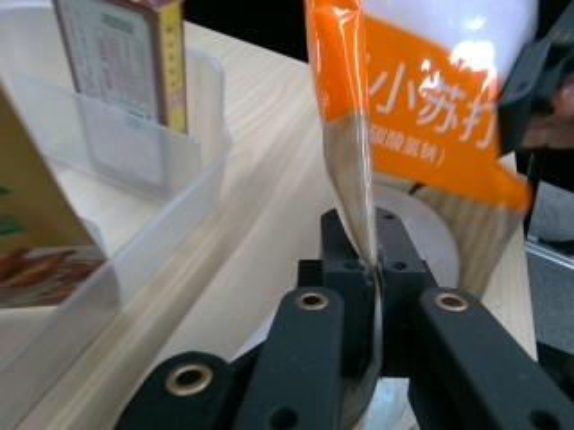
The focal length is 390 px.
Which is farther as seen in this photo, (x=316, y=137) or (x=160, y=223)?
(x=316, y=137)

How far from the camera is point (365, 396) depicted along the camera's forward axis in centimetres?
8.1

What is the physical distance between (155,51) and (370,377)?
0.600ft

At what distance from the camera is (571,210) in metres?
1.448

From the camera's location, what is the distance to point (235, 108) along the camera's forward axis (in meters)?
0.372

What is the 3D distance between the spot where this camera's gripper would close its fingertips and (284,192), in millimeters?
188

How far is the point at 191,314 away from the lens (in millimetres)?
213

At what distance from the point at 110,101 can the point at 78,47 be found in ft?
0.098

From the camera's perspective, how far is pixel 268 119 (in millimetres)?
368

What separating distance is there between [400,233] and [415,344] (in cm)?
3.0

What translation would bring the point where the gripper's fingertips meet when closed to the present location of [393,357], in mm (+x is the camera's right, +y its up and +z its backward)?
(3, -23, 31)

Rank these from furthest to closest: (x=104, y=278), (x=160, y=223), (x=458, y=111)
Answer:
(x=160, y=223), (x=104, y=278), (x=458, y=111)

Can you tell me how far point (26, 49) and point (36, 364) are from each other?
0.193 m

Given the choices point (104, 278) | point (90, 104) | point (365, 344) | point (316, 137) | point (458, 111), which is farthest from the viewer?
point (316, 137)

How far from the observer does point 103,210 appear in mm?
255

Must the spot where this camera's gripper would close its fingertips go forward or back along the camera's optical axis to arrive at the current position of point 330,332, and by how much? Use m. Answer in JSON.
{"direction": "back", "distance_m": 0.050}

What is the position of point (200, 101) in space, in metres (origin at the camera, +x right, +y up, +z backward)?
(-0.053, 0.071, -0.247)

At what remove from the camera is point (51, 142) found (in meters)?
0.272

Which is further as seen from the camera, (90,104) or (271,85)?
(271,85)

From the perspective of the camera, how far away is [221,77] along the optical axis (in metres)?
0.235

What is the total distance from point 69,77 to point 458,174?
0.254 metres

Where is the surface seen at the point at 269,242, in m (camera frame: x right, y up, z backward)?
(-0.010, -0.018, -0.258)

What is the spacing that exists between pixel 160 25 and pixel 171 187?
0.099m

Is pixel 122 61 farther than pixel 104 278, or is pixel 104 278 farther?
pixel 122 61

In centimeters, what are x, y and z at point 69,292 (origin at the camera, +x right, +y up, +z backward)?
(-9.2, -3.3, -17.4)

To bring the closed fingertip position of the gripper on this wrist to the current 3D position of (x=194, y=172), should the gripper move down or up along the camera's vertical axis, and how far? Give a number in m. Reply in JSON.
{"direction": "up", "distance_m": 0.033}

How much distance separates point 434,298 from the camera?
7.1 centimetres
